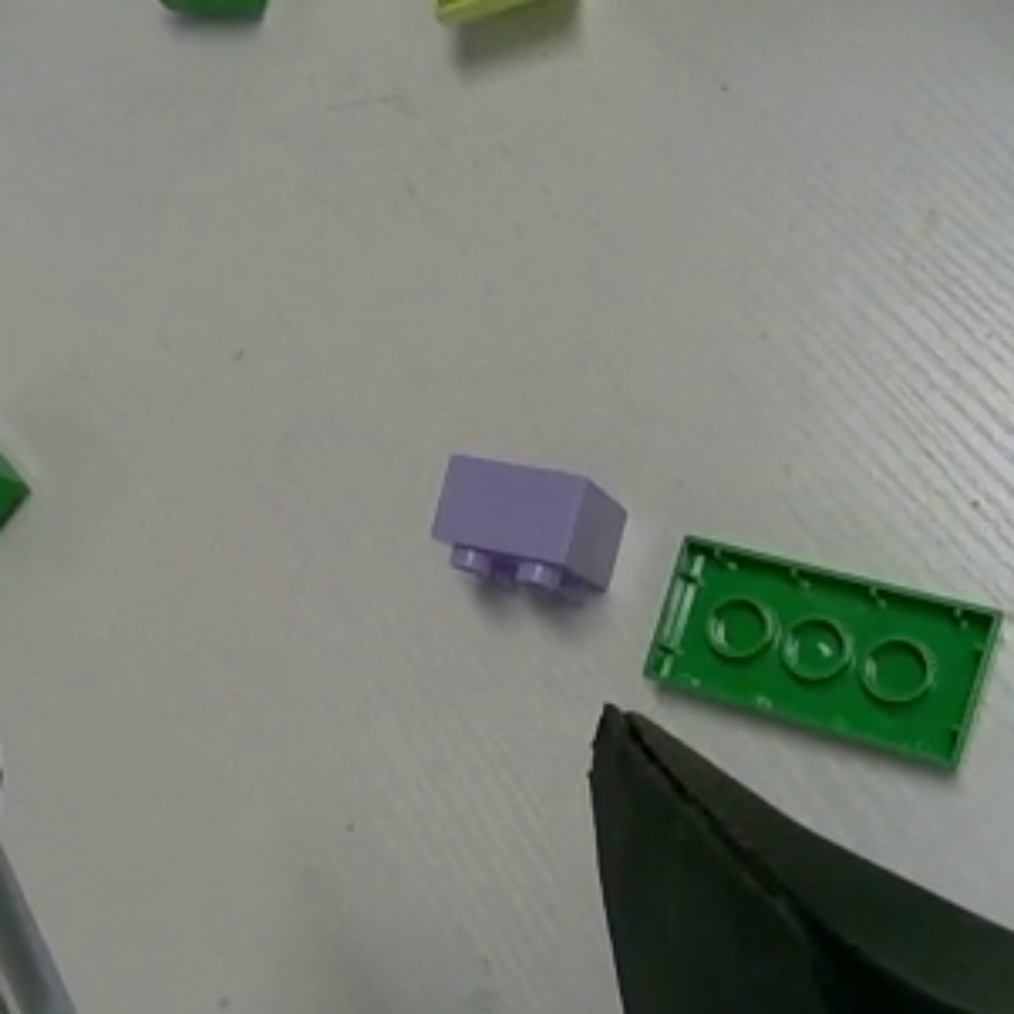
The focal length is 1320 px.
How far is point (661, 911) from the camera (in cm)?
11.9
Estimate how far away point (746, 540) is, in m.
0.285
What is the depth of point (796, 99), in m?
0.297
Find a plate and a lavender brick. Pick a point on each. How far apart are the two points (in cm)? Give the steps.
Plate: at (827, 651), depth: about 26.6 cm
Lavender brick: at (533, 520), depth: about 27.5 cm
Gap across the image: about 6.4 cm
Depth gap = 27.5 - 26.6 = 0.9 cm
Straight-line distance = sqrt(gap across the image^2 + depth gap^2) = sqrt(6.4^2 + 0.9^2) = 6.5 cm
